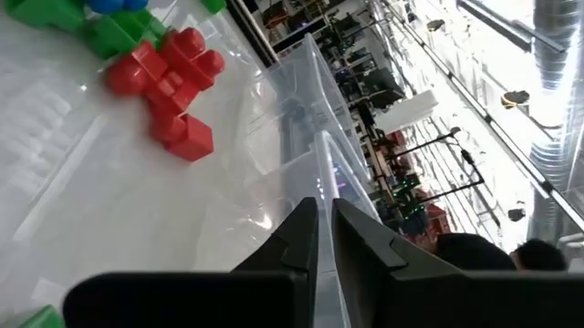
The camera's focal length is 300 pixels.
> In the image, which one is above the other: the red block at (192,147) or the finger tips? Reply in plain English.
In the image, the red block at (192,147) is above the finger tips.
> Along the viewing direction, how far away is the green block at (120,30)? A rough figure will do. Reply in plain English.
Somewhere near 25cm.
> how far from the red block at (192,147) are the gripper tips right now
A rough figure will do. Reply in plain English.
It's 22cm.
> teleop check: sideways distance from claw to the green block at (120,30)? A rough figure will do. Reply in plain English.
About 15cm to the left.
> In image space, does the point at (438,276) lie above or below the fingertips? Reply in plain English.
The point at (438,276) appears below the fingertips in the image.
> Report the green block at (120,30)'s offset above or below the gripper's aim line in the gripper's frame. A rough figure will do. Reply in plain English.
Approximately 8cm up.
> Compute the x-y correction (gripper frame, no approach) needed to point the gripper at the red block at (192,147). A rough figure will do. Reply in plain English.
It's 11cm to the left and 3cm down in the gripper's frame.
